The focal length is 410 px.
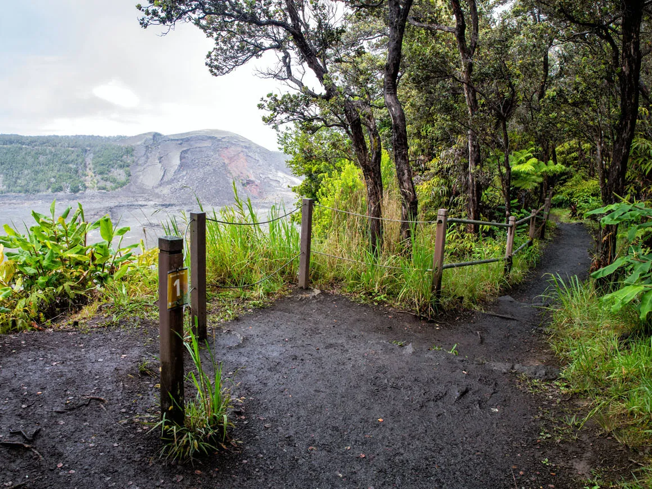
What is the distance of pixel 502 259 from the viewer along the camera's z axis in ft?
18.7

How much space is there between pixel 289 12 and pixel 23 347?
4.70 m

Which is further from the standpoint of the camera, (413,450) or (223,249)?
(223,249)

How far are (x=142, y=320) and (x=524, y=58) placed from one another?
21.8ft

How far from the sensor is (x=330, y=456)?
6.86 feet

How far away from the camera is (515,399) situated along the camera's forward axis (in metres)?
2.78

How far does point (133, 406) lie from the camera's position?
7.24 ft

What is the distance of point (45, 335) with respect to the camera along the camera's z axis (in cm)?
303

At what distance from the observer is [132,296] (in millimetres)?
3851

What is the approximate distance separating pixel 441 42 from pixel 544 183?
17.7 ft

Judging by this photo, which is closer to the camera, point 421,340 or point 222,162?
point 421,340

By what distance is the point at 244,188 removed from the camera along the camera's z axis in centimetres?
585

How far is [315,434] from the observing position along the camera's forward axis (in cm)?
225

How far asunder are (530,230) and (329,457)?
7.06 meters

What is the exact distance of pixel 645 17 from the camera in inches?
254

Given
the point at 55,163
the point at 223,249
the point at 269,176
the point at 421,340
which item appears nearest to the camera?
the point at 421,340

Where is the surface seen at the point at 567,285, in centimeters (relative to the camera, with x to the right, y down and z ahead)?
(333, 56, 581)

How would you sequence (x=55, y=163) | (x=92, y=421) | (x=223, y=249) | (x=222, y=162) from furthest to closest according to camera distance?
1. (x=222, y=162)
2. (x=55, y=163)
3. (x=223, y=249)
4. (x=92, y=421)

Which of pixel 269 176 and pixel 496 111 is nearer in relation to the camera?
pixel 496 111

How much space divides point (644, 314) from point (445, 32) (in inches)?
297

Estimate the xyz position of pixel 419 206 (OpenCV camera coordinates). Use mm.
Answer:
(1400, -567, 6221)

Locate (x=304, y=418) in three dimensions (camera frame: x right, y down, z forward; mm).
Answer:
(-125, 1009, 2388)

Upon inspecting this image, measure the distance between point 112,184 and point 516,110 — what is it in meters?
8.06
